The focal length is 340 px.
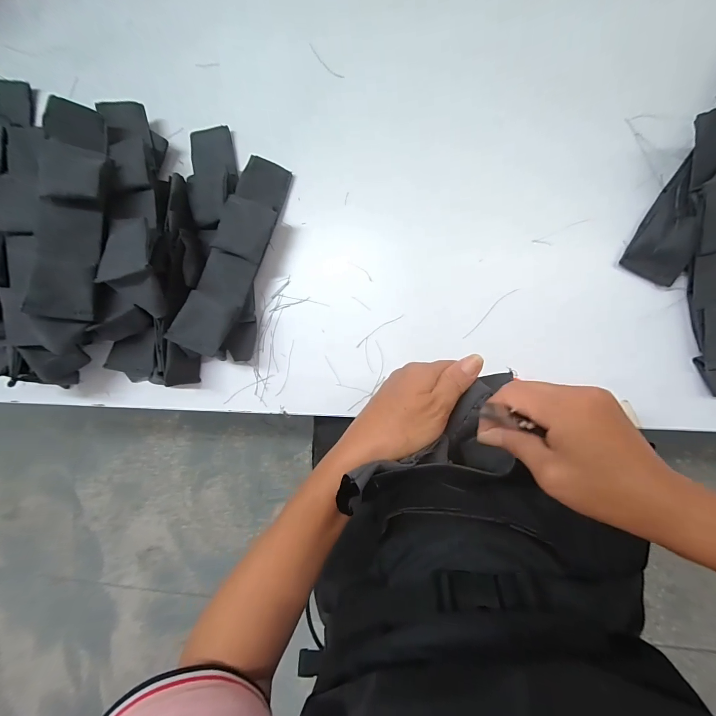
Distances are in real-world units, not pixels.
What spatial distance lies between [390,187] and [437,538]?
32.6 cm

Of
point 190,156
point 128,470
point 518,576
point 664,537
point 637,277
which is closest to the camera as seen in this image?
point 664,537

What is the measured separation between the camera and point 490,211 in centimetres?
32.1

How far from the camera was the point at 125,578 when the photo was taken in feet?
4.719

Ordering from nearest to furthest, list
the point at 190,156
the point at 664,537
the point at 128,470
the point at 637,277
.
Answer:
1. the point at 664,537
2. the point at 637,277
3. the point at 190,156
4. the point at 128,470

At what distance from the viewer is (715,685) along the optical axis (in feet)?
3.440

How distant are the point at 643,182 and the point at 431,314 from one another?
20.8cm

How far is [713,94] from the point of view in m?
0.291

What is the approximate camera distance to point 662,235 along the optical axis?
0.283 metres

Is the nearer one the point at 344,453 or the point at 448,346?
the point at 344,453

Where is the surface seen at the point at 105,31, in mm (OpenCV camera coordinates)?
(-276, -357, 374)

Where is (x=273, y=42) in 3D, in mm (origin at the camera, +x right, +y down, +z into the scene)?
(-86, -320, 347)

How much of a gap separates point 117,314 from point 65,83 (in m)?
0.285

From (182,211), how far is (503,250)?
30.3 cm

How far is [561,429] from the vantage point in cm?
19.2

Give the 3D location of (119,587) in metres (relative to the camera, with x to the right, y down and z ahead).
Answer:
(-1.002, 0.965, 1.439)

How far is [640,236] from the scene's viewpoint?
0.958ft

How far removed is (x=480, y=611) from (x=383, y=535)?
9.4cm

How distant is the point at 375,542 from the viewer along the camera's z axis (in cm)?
31.2

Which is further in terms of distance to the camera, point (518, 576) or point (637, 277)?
point (637, 277)

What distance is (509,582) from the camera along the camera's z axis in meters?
0.268

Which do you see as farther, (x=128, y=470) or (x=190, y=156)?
(x=128, y=470)

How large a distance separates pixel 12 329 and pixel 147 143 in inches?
8.33
